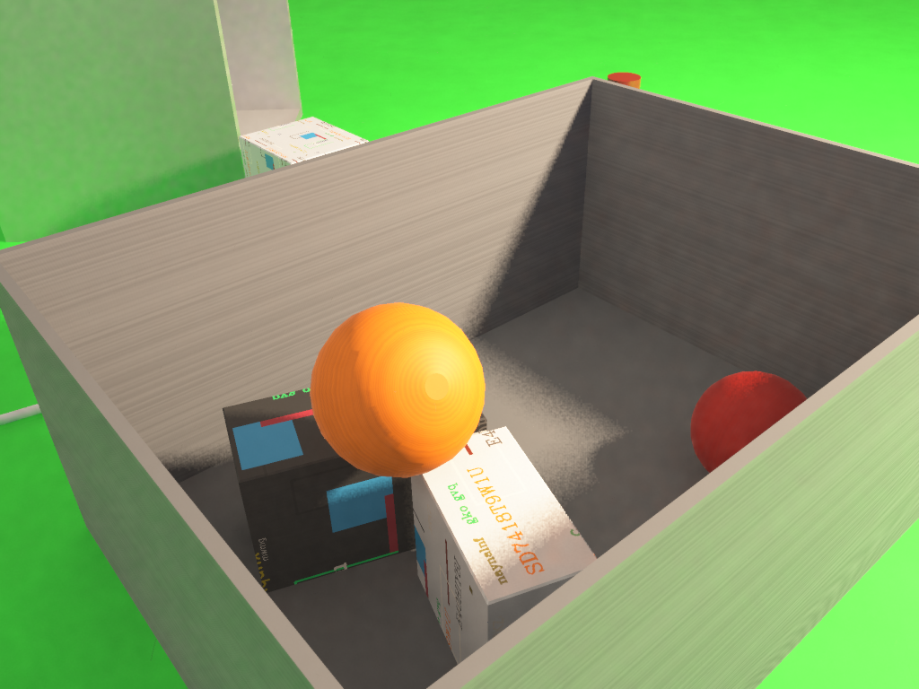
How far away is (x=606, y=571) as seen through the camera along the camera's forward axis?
0.674ft

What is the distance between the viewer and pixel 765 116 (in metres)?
1.00

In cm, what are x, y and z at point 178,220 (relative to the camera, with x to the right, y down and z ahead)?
(-14.1, -6.2, 40.8)

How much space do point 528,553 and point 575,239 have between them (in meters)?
0.36

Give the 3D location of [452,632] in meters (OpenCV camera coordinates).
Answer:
(-0.003, 0.130, 0.367)

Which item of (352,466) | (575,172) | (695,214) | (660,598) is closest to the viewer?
(660,598)

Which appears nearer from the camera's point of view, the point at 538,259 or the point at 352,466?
the point at 352,466

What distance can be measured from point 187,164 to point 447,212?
0.31 m

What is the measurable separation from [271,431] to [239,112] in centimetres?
73.7

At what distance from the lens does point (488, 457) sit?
365 mm

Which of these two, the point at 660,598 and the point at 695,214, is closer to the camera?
the point at 660,598

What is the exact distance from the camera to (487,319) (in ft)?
1.97

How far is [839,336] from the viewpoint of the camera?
49.2 cm

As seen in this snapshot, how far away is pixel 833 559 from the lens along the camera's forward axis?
0.36 meters

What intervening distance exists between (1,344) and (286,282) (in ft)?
0.94

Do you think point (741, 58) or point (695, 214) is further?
point (741, 58)

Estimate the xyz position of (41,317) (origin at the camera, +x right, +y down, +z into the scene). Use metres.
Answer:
(-0.162, -0.011, 0.314)

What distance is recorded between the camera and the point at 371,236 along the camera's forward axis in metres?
0.49

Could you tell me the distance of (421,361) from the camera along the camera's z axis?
31.6 centimetres

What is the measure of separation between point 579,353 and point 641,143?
15.0 cm

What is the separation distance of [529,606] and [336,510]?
0.408 ft

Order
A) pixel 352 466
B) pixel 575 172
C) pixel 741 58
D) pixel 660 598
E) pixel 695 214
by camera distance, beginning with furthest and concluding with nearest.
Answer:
pixel 741 58
pixel 575 172
pixel 695 214
pixel 352 466
pixel 660 598

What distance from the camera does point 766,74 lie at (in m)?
1.16
